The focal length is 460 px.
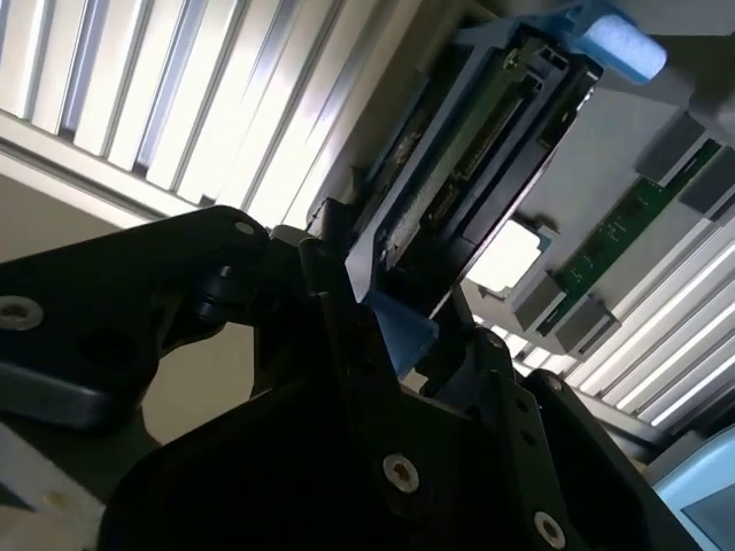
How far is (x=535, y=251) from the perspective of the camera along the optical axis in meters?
0.267

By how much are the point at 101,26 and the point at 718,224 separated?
0.358 metres

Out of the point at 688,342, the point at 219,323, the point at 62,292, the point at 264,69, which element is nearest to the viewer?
the point at 62,292

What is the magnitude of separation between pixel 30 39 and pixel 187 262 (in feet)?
0.734

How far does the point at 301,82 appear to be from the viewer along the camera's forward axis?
0.236 m

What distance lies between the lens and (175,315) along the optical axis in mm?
91

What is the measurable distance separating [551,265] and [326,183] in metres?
0.147

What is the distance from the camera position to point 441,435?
0.275ft

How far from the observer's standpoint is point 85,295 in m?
0.072

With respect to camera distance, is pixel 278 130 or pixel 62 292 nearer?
pixel 62 292

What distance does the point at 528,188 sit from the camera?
10.4cm

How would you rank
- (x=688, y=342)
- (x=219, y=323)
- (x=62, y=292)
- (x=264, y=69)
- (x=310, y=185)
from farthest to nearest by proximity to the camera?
(x=688, y=342)
(x=310, y=185)
(x=264, y=69)
(x=219, y=323)
(x=62, y=292)

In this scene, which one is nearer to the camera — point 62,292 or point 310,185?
point 62,292

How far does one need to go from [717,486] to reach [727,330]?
12.5 centimetres

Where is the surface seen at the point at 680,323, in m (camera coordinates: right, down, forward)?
(0.218, 0.034, 0.312)

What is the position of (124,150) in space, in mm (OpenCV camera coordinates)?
(-136, -69, 255)

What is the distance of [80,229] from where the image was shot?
28.0 cm

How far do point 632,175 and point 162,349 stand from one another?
0.259 metres

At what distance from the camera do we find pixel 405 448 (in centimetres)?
7.1

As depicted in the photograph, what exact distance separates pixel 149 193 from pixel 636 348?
1.120 ft

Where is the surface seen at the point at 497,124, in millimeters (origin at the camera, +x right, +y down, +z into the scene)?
(29, -33, 100)

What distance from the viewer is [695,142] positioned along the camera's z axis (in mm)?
224

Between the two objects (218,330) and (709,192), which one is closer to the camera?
(218,330)
